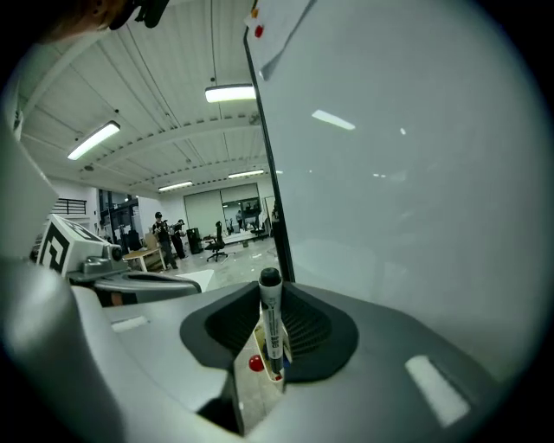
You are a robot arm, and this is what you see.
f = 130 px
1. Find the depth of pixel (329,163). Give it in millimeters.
112
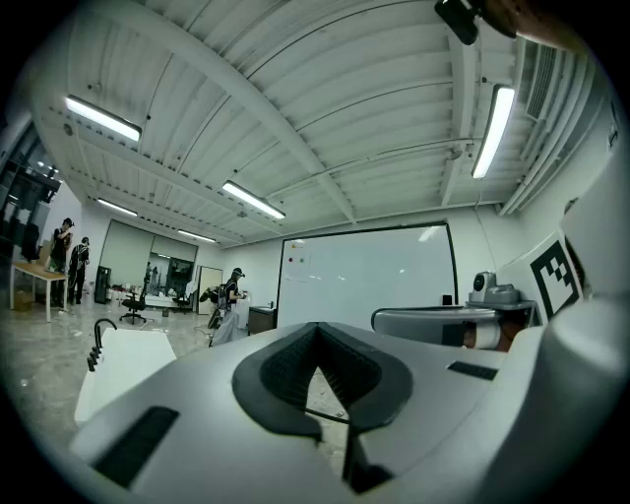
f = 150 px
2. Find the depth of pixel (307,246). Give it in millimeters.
1152
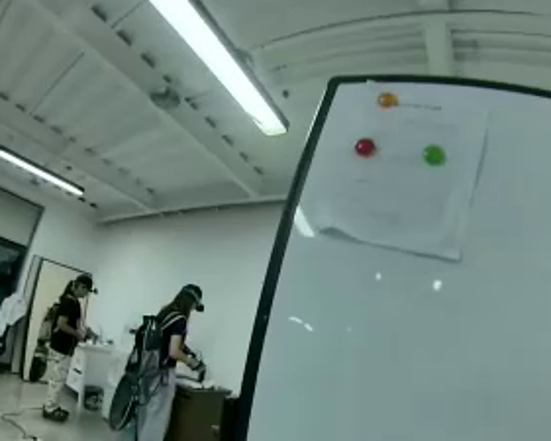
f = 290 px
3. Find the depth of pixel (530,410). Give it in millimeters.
192
